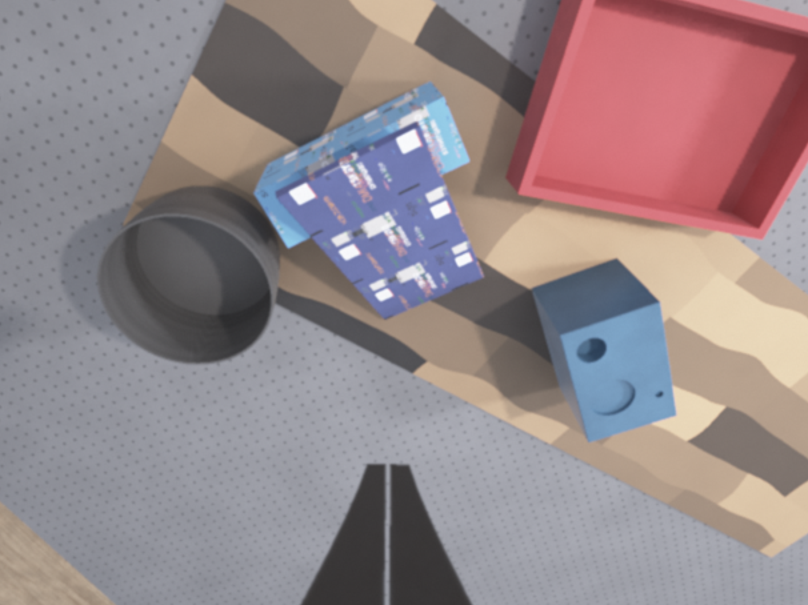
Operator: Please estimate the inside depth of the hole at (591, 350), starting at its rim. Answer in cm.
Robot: 1.0cm
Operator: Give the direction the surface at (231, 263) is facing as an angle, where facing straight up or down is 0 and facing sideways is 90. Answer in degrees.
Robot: 0°
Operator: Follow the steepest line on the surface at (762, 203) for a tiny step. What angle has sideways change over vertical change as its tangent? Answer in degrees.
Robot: 0°
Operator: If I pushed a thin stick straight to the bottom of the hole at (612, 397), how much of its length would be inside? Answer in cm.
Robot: 0.3cm
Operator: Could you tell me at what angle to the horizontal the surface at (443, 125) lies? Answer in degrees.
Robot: 0°
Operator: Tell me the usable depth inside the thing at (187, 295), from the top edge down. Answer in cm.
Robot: 5.4cm
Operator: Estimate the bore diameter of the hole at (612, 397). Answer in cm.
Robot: 3.1cm
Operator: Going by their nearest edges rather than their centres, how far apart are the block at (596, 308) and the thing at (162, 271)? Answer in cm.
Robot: 17.5cm
